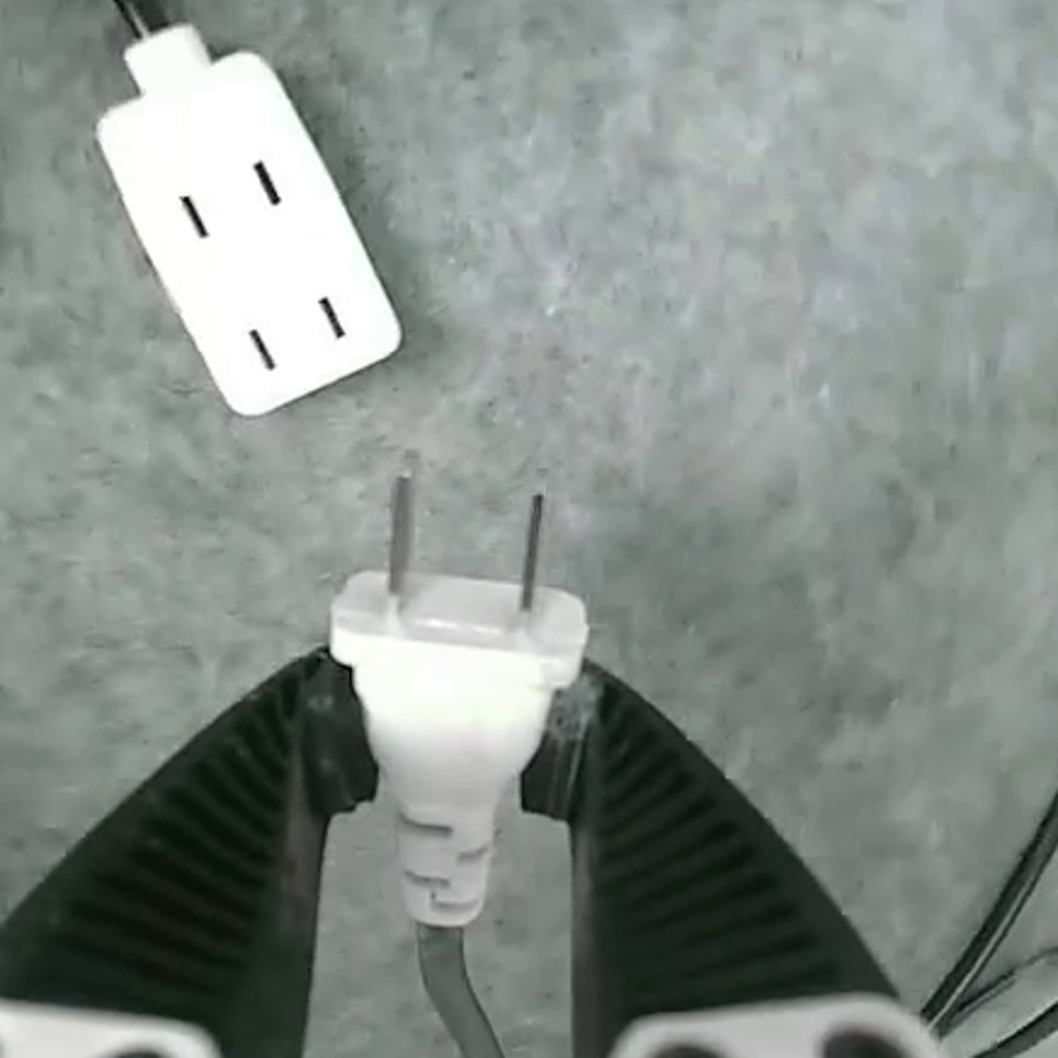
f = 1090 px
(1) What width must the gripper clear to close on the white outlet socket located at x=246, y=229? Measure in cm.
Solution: Approximately 3.0cm.
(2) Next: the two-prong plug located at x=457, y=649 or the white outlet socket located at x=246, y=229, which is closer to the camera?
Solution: The two-prong plug, it seems.
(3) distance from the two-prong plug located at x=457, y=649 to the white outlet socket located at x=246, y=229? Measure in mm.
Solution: Straight line: 88mm.
